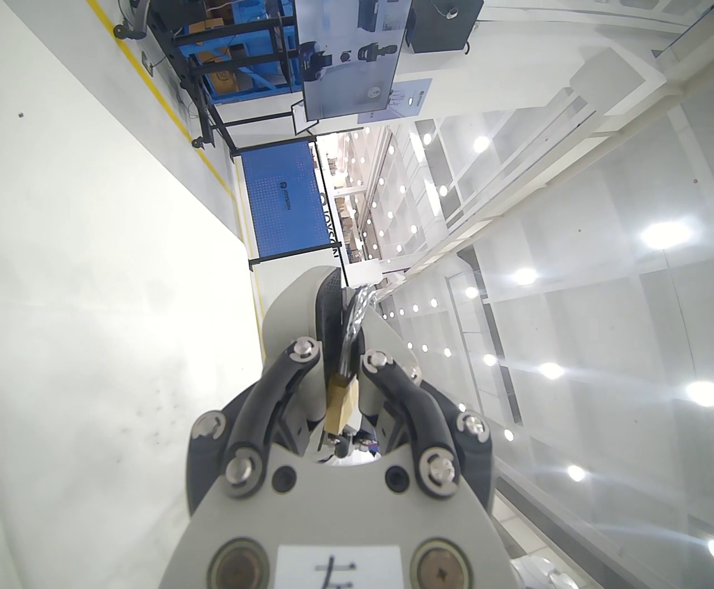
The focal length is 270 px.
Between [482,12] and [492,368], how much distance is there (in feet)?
15.923

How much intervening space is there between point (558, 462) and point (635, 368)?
182.5cm

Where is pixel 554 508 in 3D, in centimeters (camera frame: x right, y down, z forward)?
(312.4, 322.9, 369.3)

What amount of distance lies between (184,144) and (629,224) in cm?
467.8

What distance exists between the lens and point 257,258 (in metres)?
3.269

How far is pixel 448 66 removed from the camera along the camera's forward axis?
2.759 metres

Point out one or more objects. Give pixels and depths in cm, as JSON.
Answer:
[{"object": "shackle", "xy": [357, 313], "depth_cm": 11.4}]

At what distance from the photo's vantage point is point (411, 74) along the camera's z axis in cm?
275.4

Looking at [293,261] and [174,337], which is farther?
[293,261]

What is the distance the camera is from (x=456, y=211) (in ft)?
15.286

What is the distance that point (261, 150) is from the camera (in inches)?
136.26

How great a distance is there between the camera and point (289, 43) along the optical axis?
2.035 metres

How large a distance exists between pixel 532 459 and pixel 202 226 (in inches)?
219.03

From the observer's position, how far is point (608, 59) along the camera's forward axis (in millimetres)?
2568

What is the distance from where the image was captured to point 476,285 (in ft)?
15.708

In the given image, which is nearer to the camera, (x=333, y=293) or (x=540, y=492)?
(x=333, y=293)

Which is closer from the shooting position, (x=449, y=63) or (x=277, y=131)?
(x=449, y=63)

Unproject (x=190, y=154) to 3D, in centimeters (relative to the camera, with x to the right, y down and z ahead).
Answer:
(-129.3, -115.7, 213.7)
